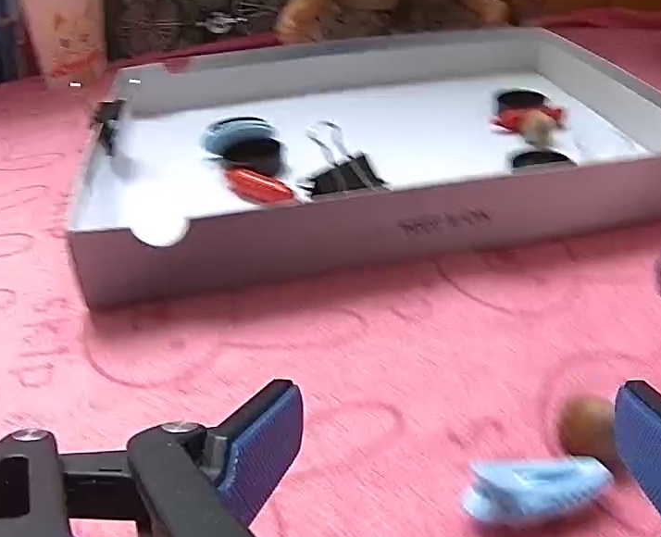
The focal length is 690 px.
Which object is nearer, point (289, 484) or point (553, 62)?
point (289, 484)

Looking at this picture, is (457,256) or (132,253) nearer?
(132,253)

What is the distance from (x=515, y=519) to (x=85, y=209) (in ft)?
0.709

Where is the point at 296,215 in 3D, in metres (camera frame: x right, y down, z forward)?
(-0.013, -0.020, 0.257)

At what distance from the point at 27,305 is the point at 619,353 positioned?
0.778 feet

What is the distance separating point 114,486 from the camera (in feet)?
0.317

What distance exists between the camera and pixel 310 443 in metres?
0.205

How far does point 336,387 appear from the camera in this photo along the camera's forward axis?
0.739ft

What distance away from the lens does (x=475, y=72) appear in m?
0.476

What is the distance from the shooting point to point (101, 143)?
352 millimetres

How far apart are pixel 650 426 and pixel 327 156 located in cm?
28.3

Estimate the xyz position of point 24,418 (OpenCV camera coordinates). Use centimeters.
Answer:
(-10.8, 5.2, 22.0)

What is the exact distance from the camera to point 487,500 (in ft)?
0.553

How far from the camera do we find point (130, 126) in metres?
0.427

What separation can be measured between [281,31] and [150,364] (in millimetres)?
317

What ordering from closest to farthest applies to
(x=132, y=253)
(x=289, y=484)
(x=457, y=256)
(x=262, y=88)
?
(x=289, y=484) < (x=132, y=253) < (x=457, y=256) < (x=262, y=88)

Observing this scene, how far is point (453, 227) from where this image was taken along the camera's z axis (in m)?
0.271

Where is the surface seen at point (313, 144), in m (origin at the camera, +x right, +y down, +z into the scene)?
(-0.010, -0.069, 0.387)

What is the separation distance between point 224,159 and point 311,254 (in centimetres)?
11.0

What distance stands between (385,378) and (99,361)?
0.105 meters

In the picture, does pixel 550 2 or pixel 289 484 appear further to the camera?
pixel 550 2

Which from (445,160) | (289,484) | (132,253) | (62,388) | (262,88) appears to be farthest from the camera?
(262,88)

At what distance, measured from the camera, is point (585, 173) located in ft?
0.884
